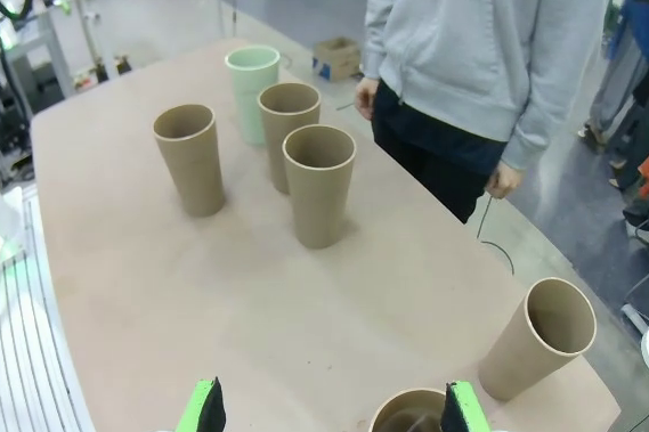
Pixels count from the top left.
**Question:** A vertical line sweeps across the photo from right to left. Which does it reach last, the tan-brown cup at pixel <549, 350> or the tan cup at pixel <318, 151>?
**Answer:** The tan cup.

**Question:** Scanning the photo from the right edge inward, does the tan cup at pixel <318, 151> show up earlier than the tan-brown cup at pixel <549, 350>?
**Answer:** No.

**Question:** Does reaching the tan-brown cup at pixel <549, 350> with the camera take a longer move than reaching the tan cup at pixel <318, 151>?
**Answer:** No.

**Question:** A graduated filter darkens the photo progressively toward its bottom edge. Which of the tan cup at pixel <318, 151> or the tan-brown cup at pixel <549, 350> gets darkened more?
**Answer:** The tan-brown cup.

